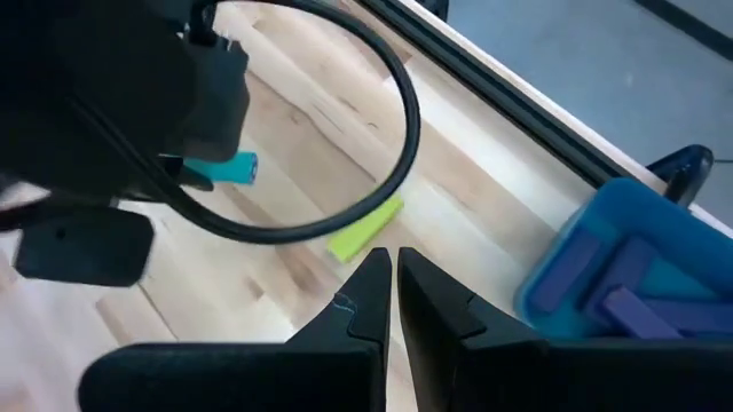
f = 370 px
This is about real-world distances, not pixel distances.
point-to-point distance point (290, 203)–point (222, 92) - 0.188 m
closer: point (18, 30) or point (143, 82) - point (18, 30)
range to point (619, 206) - 0.280 m
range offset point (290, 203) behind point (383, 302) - 0.283 m
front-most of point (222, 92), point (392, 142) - point (222, 92)
